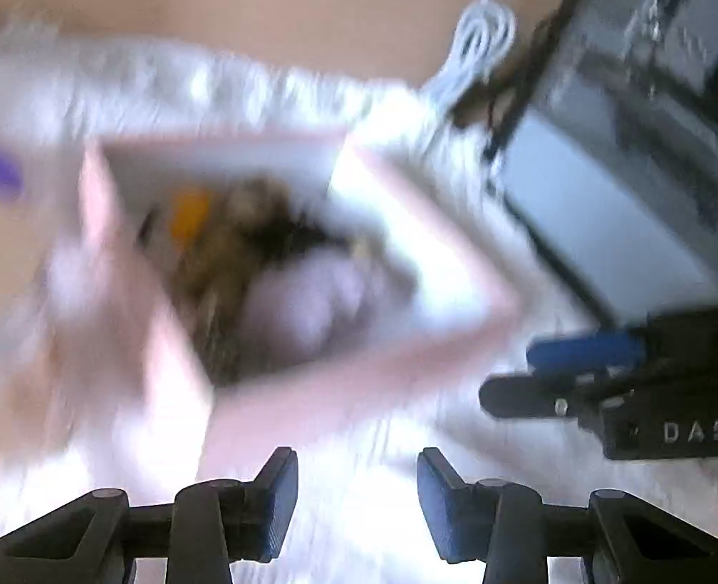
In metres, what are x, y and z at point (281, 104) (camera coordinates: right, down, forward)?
(-0.066, -0.161, 0.434)

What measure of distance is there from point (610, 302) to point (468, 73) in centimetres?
24.4

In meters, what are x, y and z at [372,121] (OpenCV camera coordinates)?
(0.013, -0.161, 0.486)

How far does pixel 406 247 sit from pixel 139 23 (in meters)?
0.27

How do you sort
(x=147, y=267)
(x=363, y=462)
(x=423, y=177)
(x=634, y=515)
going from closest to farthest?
(x=634, y=515)
(x=147, y=267)
(x=363, y=462)
(x=423, y=177)

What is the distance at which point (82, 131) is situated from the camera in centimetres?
31.0

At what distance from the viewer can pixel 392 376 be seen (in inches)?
9.79

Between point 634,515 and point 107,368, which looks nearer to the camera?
point 634,515

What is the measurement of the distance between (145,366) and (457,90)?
0.38 metres

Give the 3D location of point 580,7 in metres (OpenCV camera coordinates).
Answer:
(0.193, -0.253, 0.392)

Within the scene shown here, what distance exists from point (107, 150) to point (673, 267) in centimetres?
40.5

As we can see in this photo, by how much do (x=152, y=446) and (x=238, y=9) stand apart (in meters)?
0.33

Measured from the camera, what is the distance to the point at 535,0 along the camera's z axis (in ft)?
1.53

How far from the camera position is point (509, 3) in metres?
0.46

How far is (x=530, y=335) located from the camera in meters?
0.39

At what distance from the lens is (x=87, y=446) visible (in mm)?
206

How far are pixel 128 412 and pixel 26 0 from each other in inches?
12.00

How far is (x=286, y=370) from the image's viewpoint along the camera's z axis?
277 millimetres

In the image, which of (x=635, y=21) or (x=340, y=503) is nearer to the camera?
(x=340, y=503)

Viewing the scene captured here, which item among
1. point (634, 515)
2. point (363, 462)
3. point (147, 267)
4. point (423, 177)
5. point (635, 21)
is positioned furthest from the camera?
point (423, 177)

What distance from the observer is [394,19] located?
1.437ft

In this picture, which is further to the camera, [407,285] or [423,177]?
[423,177]

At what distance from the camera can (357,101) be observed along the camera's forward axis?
18.69 inches
